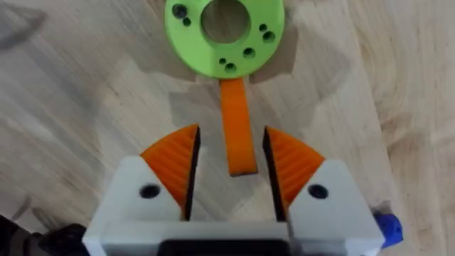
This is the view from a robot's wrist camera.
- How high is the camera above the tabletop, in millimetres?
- Approximately 221 mm.
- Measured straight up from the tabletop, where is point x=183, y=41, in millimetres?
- Approximately 20 mm.
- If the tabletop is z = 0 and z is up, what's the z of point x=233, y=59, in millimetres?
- Approximately 20 mm.
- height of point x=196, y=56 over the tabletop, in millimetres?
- Approximately 20 mm.
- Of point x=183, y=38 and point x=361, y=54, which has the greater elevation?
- Point x=183, y=38.
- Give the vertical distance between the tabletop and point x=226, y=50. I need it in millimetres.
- Approximately 19 mm.
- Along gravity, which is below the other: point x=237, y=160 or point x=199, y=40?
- Point x=199, y=40.
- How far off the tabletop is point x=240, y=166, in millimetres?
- Approximately 89 mm.
